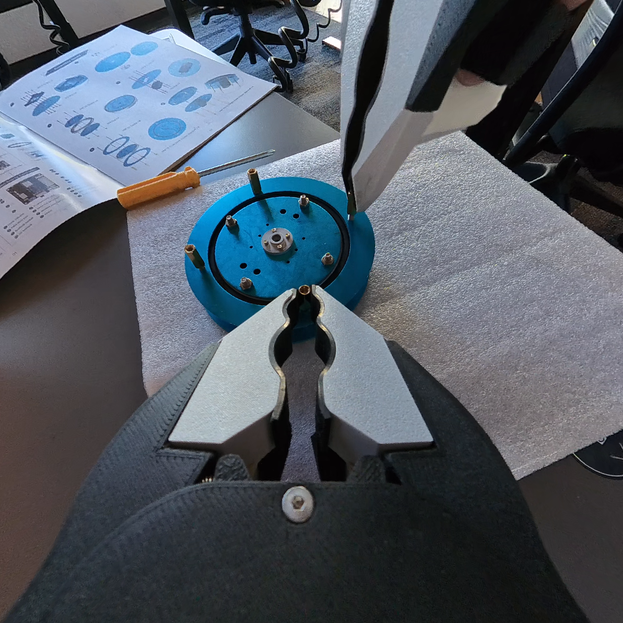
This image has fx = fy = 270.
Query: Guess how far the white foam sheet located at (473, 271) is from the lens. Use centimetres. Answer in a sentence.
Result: In this image, the depth of the white foam sheet located at (473, 271) is roughly 18.1 centimetres.
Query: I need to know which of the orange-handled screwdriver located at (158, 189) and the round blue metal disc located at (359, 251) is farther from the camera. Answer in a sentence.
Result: In terms of distance to the camera, between the orange-handled screwdriver located at (158, 189) and the round blue metal disc located at (359, 251) the larger belongs to the orange-handled screwdriver.
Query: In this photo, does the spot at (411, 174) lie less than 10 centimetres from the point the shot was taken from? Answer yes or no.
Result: No
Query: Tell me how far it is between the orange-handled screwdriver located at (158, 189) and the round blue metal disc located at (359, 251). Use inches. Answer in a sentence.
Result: The orange-handled screwdriver located at (158, 189) and the round blue metal disc located at (359, 251) sit about 7.4 inches from each other.
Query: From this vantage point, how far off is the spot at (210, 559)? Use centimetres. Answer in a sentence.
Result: The spot at (210, 559) appears at a camera distance of 4.3 centimetres.
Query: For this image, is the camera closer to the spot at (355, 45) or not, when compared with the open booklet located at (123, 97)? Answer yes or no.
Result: Yes
